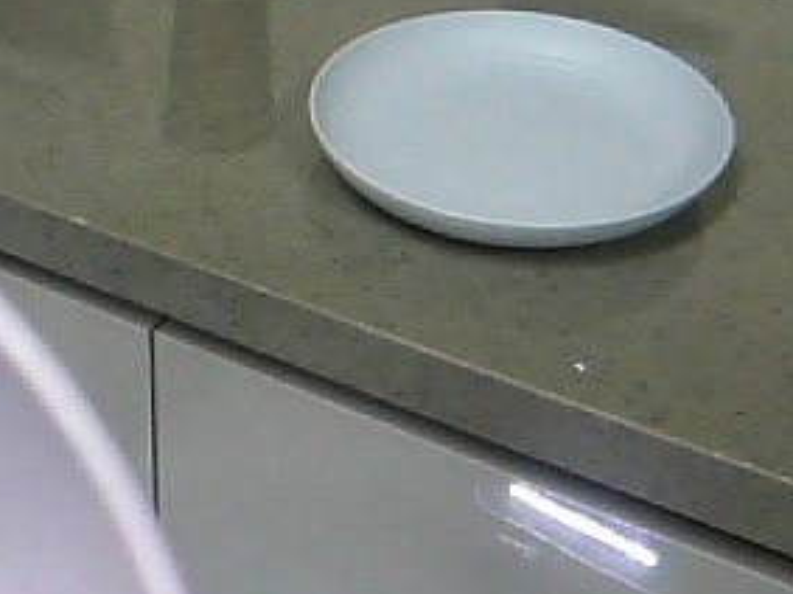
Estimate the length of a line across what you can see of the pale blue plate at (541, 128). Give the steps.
Real size ≈ 21.8 cm
Opposite edges: (315, 128), (732, 128)
Size in pixels = 732 - 315 = 417 px
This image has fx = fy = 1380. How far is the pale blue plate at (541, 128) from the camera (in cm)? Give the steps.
Distance = focal length * real size / size in pixels = 1380 * 21.8 / 417 = 72.1 cm
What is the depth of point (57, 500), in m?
0.138
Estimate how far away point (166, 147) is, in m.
0.771
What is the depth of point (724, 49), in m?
0.856
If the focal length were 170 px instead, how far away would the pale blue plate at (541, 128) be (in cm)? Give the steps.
Distance = focal length * real size / size in pixels = 170 * 21.8 / 417 = 8.9 cm
